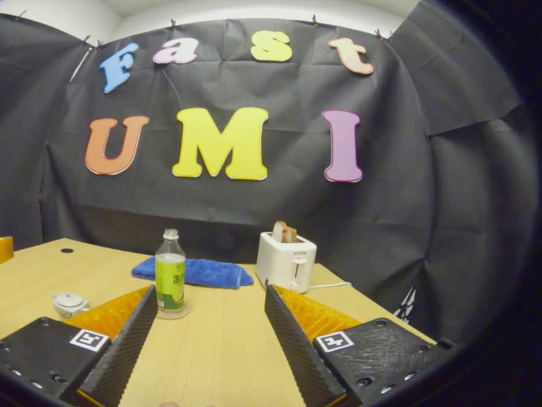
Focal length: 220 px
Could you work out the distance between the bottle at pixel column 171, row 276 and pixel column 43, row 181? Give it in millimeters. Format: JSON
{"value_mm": 1151}

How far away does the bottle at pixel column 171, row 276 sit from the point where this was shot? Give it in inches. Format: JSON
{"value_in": 14.7}

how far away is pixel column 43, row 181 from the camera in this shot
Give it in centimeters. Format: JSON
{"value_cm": 70.1}

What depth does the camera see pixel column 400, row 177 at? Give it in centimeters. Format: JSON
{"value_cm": 76.3}

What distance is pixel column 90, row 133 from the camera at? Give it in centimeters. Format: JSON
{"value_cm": 78.4}

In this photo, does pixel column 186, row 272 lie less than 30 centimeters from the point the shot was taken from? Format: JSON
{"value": false}

